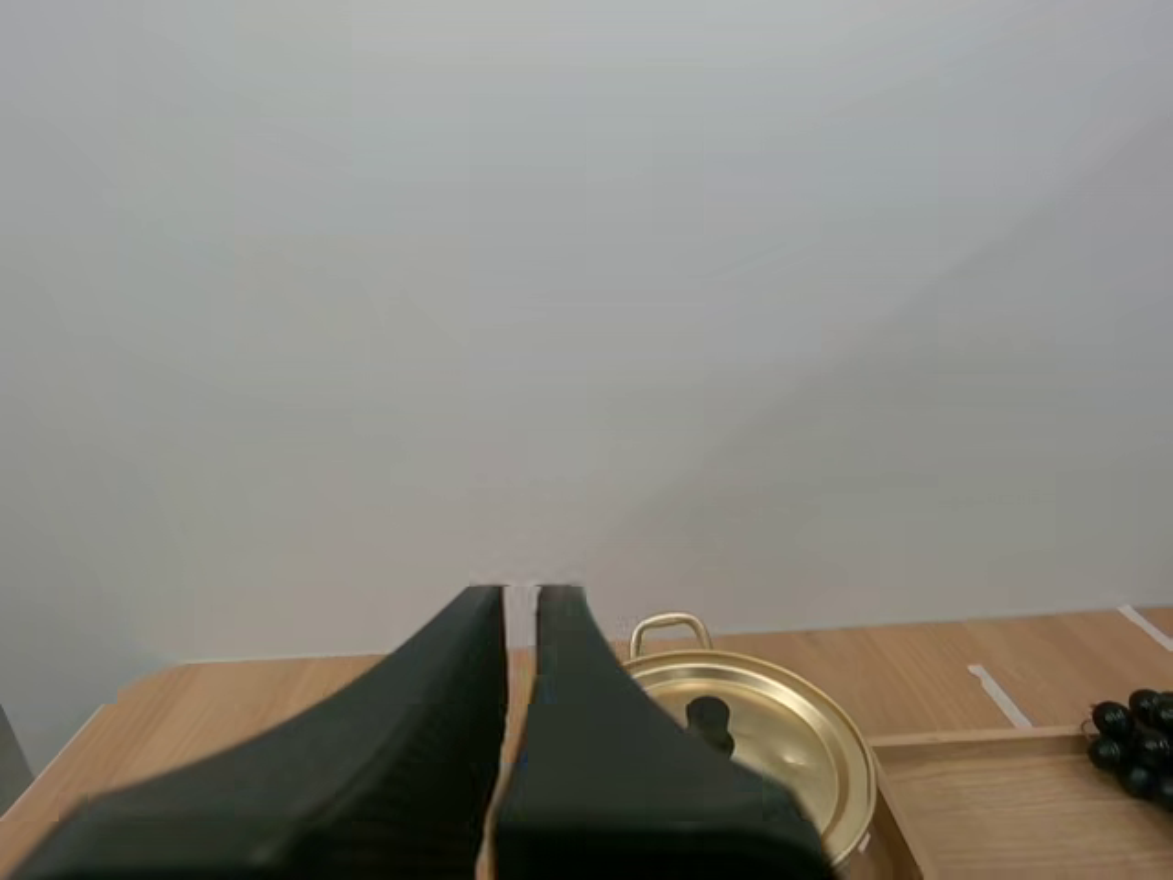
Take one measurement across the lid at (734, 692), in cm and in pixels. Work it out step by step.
Physical span ≈ 16.9 cm
Edge pixels: (653, 618), (871, 816)
Span in the image = √((871 − 653)² + (816 − 618)²) = 294 px
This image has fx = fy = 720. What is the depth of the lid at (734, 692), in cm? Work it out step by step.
Depth = focal length × physical span / span in the image = 720 × 16.9 / 294 = 41.4 cm
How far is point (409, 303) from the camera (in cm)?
48.6
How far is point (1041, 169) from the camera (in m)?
0.475
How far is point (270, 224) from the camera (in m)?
0.464
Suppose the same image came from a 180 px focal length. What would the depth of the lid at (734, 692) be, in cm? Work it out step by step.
Depth = focal length × physical span / span in the image = 180 × 16.9 / 294 = 10.3 cm
